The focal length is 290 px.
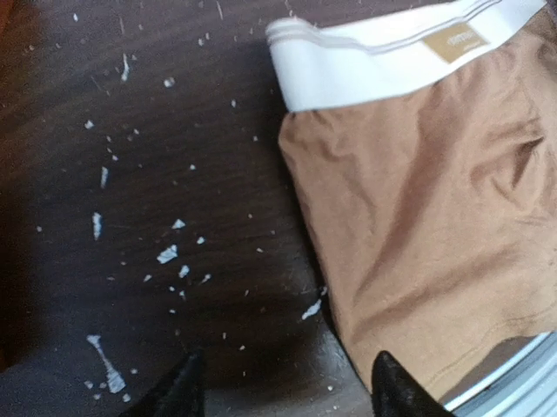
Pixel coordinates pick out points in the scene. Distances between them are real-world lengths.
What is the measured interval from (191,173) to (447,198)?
0.400 feet

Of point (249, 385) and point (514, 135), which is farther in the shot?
point (514, 135)

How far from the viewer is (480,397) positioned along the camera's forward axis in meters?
0.148

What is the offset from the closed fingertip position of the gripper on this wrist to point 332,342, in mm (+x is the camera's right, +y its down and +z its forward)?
(20, 6, 32)

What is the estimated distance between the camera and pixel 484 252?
0.126m

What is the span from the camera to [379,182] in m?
0.129

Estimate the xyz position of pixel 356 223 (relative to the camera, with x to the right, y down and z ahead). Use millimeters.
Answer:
(30, 3, 125)

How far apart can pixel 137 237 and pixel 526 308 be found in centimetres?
20.4

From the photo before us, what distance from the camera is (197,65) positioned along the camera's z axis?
0.407 feet

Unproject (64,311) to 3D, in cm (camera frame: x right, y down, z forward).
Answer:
(-10.8, 4.6, 10.9)

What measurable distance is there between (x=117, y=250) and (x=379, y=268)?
118 mm

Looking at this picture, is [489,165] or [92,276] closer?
[92,276]

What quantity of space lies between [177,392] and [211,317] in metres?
0.052

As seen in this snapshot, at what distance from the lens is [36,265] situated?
10.8 cm

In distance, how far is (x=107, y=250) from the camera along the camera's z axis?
0.114 metres

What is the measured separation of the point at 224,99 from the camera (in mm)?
125

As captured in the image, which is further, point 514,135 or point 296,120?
point 514,135

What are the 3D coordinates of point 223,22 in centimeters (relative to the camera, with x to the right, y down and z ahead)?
(-3.3, -10.2, 12.7)

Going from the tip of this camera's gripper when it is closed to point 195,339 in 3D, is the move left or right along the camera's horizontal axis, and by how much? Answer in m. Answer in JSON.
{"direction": "left", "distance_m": 0.041}

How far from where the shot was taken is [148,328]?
0.377 feet

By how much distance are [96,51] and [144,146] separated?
0.226 ft

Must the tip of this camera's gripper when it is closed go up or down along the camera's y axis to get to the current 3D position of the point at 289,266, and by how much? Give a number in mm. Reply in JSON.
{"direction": "up", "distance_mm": 31}

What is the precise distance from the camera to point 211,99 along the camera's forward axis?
0.407ft

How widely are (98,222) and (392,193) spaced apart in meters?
0.136

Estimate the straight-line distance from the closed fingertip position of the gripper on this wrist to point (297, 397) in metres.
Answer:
0.045
